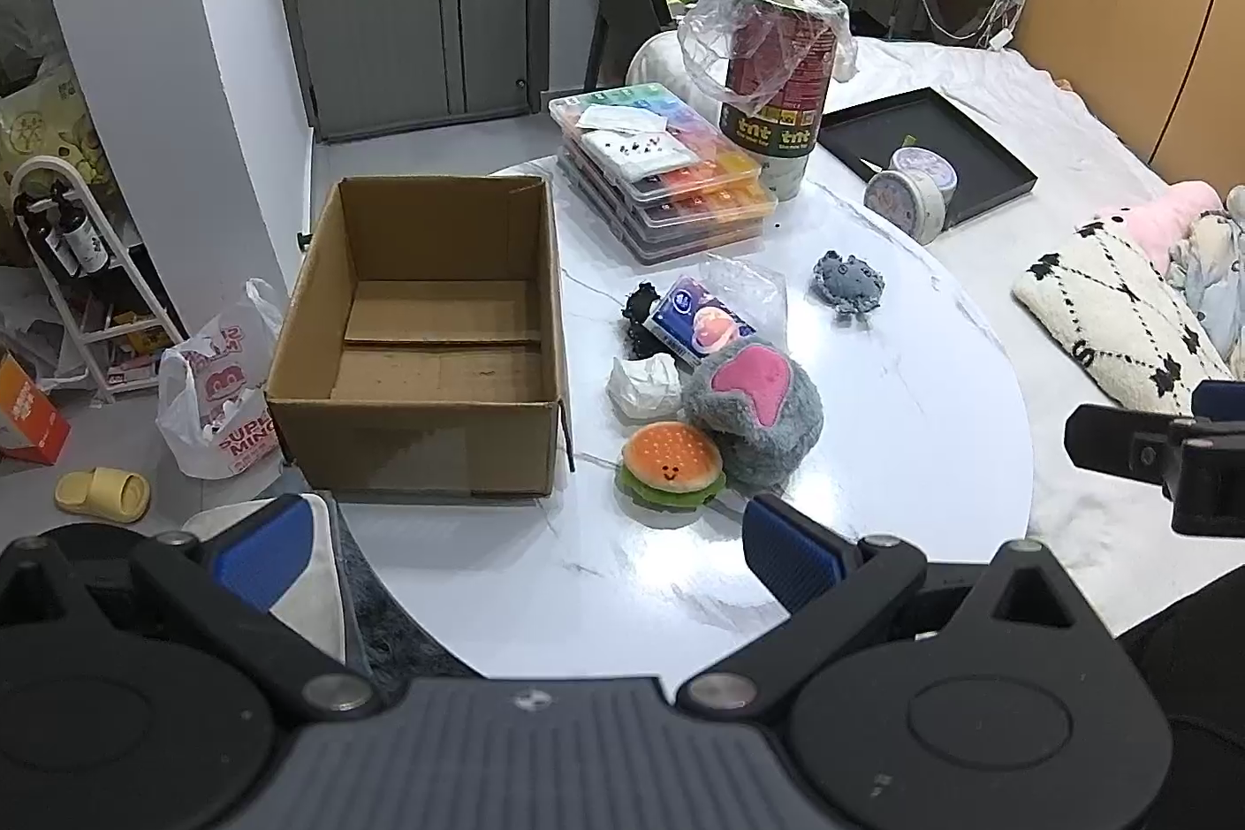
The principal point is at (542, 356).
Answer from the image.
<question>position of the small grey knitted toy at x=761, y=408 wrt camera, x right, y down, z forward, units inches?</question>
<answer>[5.2, 1.4, 14.1]</answer>
